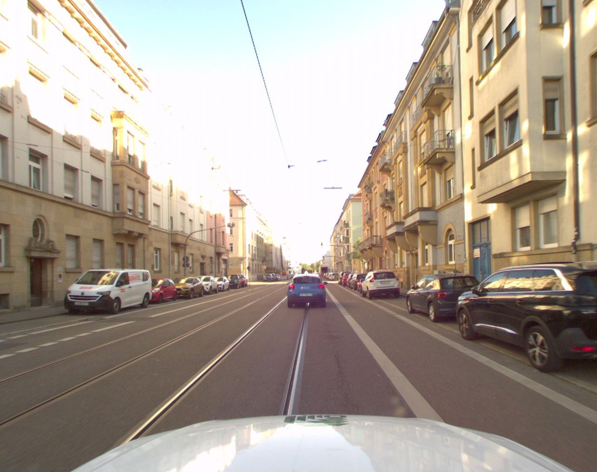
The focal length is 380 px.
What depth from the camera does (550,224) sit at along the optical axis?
1252 cm

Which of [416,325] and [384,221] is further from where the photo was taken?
[384,221]

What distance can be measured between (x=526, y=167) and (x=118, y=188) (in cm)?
2203

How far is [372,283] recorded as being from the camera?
71.4 ft

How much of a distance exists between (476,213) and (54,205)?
20.1 m

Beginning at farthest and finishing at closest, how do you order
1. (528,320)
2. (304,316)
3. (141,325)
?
(304,316), (141,325), (528,320)

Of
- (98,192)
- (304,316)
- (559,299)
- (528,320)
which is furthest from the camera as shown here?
(98,192)

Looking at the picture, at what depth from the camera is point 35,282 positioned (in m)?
18.1

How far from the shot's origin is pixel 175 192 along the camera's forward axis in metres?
34.6

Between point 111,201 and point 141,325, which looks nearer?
point 141,325

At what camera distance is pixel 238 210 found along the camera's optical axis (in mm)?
73215

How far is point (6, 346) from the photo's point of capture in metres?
9.11

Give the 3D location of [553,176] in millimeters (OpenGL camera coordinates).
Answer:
(7433, 1679, -11041)

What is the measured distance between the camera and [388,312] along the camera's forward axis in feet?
47.1

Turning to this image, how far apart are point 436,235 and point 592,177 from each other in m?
12.6

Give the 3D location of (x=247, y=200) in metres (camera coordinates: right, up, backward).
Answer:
(-10.25, 7.03, -79.82)

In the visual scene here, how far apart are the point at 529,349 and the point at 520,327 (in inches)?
15.3

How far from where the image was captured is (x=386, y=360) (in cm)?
636

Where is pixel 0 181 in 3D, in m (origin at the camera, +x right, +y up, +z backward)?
(-11.89, 2.10, -15.92)

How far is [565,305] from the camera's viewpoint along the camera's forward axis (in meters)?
5.20

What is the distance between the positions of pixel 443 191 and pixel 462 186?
9.44 feet

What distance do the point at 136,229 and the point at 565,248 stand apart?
2408cm

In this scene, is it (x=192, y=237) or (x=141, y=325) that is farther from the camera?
(x=192, y=237)
